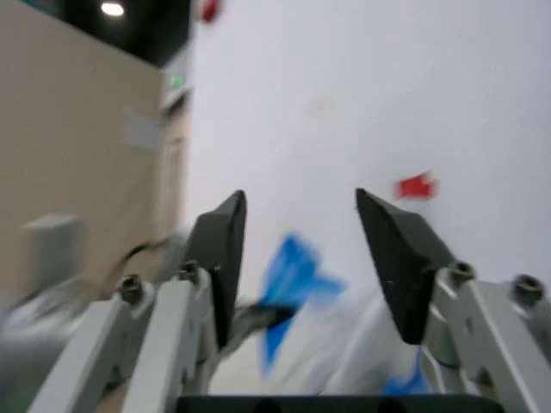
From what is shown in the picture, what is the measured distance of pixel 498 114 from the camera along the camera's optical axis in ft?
1.285

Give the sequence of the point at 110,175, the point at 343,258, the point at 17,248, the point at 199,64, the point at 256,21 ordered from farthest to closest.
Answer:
the point at 110,175, the point at 17,248, the point at 199,64, the point at 256,21, the point at 343,258

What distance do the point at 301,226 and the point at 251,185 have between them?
197 millimetres

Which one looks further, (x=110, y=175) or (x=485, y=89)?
(x=110, y=175)

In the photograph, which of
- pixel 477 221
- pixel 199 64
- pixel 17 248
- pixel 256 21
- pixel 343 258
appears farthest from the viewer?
pixel 17 248

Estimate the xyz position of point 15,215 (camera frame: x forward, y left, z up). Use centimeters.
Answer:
(164.3, 153.6, -2.5)

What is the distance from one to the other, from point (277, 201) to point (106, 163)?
1.808 meters

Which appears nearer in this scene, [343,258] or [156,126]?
[343,258]

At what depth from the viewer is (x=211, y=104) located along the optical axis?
37.50 inches

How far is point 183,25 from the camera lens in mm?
3863

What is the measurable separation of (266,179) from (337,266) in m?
0.264

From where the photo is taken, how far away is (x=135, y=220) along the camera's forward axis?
2128 millimetres

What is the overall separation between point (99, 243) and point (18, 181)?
0.521 meters

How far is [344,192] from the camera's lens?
0.552m

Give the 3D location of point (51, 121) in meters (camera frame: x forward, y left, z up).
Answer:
(1.786, 1.441, 0.428)

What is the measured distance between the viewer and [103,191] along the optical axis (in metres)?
1.977

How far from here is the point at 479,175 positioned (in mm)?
399

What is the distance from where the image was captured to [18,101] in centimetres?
168.7

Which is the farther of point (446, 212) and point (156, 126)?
point (156, 126)

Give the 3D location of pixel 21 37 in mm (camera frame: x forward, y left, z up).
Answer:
(1719, 1573, 806)

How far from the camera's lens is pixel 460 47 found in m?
0.436

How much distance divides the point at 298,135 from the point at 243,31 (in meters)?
0.387

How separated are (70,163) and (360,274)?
2.045 meters
